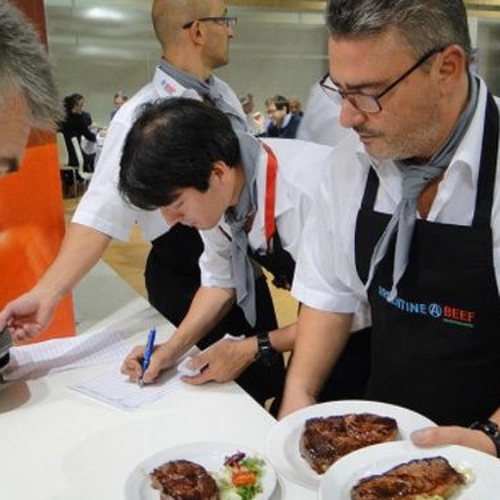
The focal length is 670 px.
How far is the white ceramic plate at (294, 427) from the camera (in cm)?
119.0
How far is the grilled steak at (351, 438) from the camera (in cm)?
113.5
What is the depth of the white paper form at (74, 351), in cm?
170.9
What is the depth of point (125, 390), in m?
1.48
